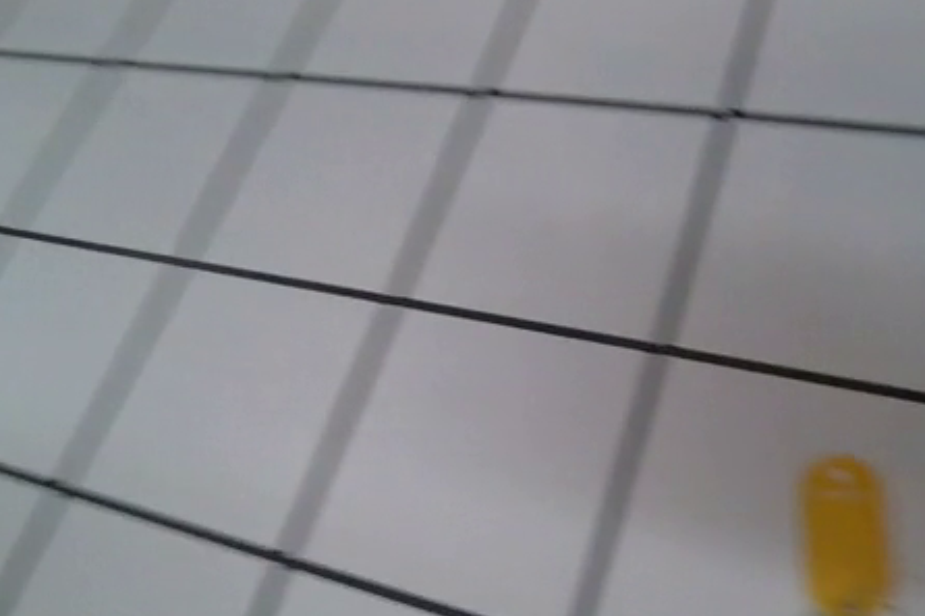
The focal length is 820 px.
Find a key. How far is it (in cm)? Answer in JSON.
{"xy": [847, 538], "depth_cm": 23.1}
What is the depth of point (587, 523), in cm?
25.0
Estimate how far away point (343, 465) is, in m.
0.277
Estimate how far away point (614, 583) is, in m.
0.241
